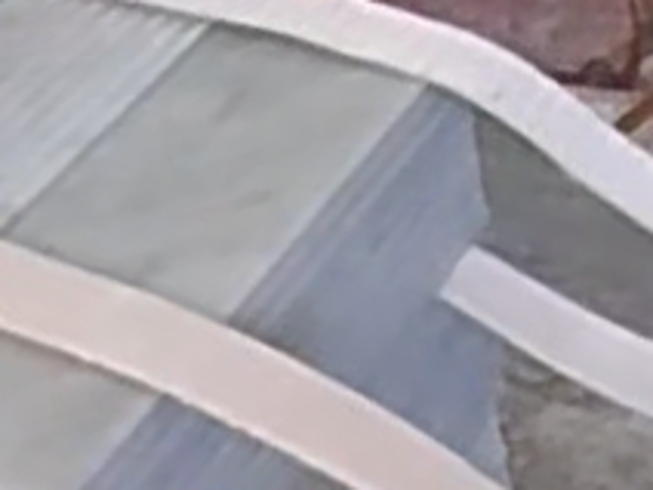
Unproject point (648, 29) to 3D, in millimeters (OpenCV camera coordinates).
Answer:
(367, -247, 2284)

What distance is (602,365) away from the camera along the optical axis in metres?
0.885

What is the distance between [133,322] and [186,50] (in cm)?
17.9

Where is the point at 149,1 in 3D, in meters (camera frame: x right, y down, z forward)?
(-0.076, -0.105, 0.884)

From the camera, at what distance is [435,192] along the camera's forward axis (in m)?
0.863

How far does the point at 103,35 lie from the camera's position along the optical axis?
34.40 inches

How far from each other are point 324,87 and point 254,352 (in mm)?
172

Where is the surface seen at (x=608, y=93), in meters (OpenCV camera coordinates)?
(0.331, -0.178, 2.352)

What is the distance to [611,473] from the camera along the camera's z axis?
1.874 metres

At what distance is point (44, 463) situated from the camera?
2.257ft

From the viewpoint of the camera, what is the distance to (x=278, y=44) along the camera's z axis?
2.840 ft

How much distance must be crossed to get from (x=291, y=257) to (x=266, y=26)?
0.467 ft

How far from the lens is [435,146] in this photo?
2.799 ft

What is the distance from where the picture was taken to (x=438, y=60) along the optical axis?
84.6 cm

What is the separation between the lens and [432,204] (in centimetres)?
86.4

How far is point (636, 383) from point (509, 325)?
0.202ft
